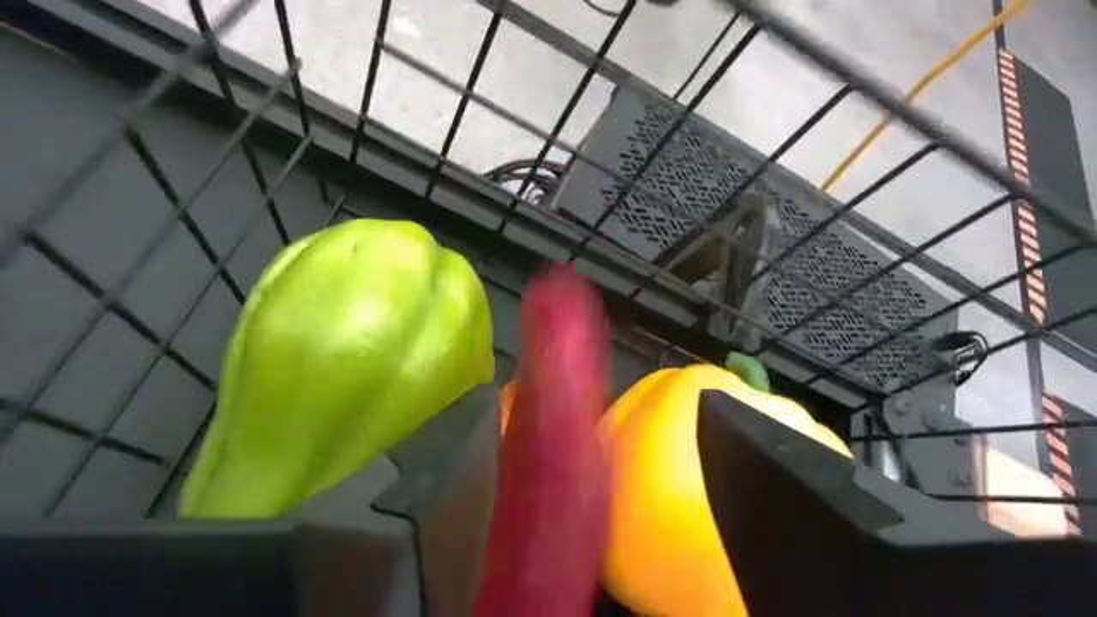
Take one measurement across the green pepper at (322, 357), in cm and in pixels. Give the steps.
Physical span: about 8.0 cm
Edges: (205, 439), (464, 260)
Span in pixels = sqrt((464 - 205)^2 + (439 - 260)^2) = 315 px
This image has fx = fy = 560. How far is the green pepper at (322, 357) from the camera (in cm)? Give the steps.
Depth = focal length * physical span / span in pixels = 560 * 8.0 / 315 = 14.2 cm
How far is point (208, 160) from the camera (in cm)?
19.4
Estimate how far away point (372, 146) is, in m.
0.203
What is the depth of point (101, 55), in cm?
18.6
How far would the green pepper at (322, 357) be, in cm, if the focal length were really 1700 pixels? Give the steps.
Depth = focal length * physical span / span in pixels = 1700 * 8.0 / 315 = 43.2 cm
